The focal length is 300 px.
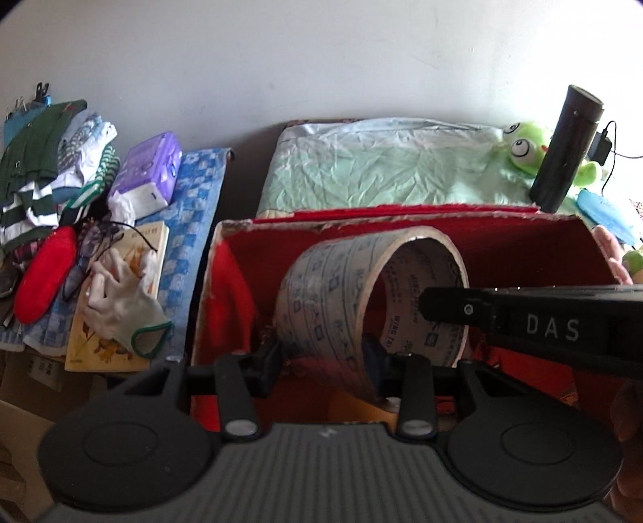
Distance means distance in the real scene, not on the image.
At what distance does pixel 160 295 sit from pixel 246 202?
0.445 metres

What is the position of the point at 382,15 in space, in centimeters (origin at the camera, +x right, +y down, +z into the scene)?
(8.9, -43.1, 37.2)

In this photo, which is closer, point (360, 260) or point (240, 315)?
point (360, 260)

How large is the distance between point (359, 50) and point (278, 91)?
17.3 centimetres

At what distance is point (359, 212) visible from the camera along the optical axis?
0.188 metres

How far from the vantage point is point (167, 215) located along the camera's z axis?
0.390m

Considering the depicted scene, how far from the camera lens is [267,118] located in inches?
21.32

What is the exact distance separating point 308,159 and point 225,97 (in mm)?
244

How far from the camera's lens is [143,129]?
52.5cm

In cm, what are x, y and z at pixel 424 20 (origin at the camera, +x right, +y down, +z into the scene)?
(16.5, -43.3, 37.1)

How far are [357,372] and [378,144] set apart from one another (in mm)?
441

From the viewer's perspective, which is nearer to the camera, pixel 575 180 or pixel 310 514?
pixel 310 514

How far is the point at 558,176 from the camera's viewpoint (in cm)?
33.2

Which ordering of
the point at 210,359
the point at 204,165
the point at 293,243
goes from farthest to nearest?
the point at 204,165, the point at 293,243, the point at 210,359

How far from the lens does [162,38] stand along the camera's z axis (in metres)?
0.366

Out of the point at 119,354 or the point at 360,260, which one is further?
the point at 119,354

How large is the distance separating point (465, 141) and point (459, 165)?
96 mm

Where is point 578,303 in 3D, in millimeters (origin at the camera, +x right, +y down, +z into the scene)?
(72, 10, 64)

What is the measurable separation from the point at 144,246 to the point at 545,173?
0.583 metres

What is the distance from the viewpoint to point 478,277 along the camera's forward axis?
0.248m

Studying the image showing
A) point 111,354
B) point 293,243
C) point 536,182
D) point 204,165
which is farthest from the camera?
point 204,165

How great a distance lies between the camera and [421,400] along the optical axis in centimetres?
7.1

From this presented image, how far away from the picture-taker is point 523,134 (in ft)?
1.314
